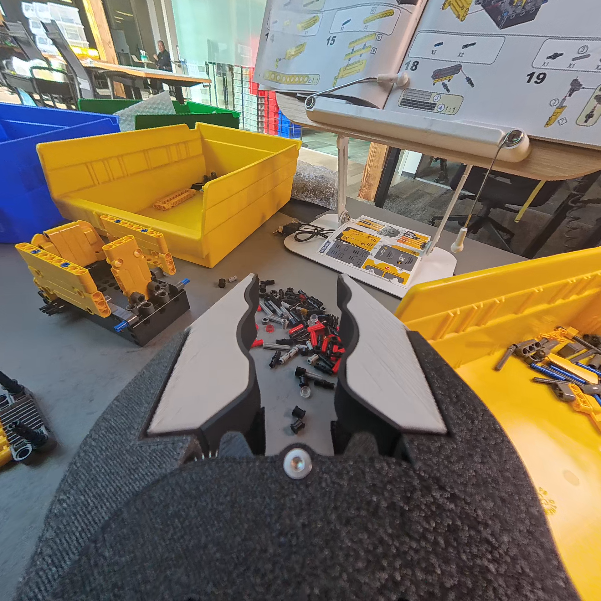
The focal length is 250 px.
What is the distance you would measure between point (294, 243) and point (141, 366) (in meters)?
0.242

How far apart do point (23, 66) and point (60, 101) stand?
0.204 meters

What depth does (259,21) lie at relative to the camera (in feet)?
12.104

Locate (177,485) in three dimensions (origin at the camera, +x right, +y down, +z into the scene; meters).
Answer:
(-0.023, 0.035, 0.048)

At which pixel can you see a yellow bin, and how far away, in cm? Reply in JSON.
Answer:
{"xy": [168, 182], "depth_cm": 43.7}

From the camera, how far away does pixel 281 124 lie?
449.2 centimetres

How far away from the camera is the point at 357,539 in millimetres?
42

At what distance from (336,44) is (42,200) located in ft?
1.260

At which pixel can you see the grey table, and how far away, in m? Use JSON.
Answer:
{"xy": [65, 357], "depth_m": 0.200}

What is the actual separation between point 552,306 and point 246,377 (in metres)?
0.289

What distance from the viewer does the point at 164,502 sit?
0.151 feet

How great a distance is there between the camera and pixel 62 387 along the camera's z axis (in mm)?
182

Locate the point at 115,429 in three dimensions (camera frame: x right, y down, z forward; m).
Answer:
(-0.045, 0.031, 0.061)

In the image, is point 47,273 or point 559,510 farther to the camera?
point 47,273

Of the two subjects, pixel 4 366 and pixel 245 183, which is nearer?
pixel 4 366

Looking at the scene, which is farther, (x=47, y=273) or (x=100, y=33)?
(x=100, y=33)

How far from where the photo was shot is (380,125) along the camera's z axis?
0.237m

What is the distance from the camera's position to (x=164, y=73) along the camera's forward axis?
259.9 cm

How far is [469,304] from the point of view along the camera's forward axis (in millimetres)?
173

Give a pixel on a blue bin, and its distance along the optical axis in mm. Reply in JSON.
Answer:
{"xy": [29, 169], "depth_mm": 291}

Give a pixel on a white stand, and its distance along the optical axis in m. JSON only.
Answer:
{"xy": [401, 125], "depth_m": 0.225}
